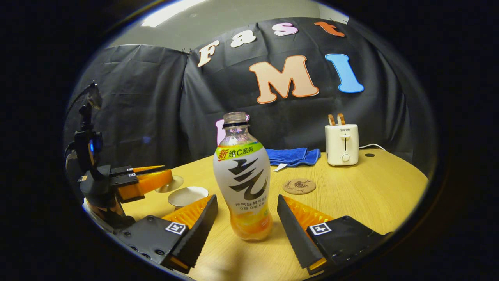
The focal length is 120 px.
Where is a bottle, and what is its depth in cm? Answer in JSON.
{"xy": [241, 163], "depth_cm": 11.0}
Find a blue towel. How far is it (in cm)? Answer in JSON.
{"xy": [295, 157], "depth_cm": 57.2}
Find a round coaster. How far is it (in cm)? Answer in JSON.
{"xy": [298, 185], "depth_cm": 32.3}
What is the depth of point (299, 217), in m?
0.09
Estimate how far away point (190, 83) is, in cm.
94.3
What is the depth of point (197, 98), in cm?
94.6
